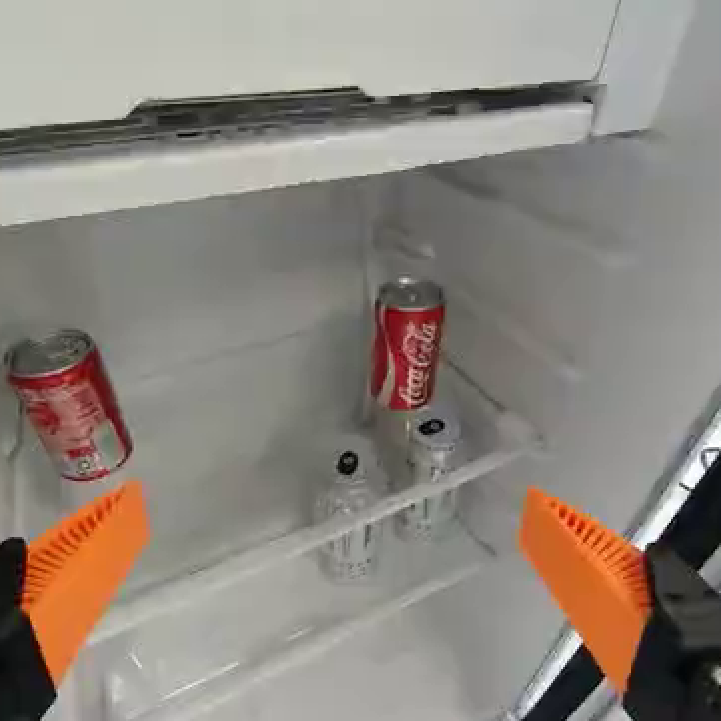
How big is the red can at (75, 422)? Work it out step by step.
Real size: about 11.0 cm
Edge pixels: (42, 339), (99, 480)
Apparent size = sqrt((99 - 42)^2 + (480 - 339)^2) = 152 px
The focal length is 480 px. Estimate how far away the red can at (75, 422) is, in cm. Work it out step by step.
Distance = focal length * real size / apparent size = 480 * 11.0 / 152 = 34.7 cm
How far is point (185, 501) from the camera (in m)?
0.56
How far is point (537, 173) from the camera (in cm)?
32.1
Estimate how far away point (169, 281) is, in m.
0.45
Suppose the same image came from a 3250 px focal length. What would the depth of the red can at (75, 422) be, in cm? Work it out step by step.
Distance = focal length * real size / apparent size = 3250 * 11.0 / 152 = 235.2 cm
